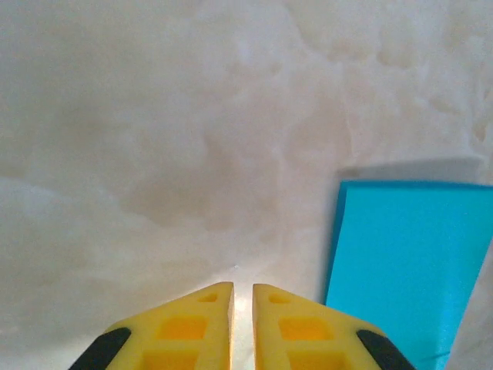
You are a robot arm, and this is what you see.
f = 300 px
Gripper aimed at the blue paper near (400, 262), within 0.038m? no
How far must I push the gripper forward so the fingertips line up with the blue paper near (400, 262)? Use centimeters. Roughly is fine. 4cm
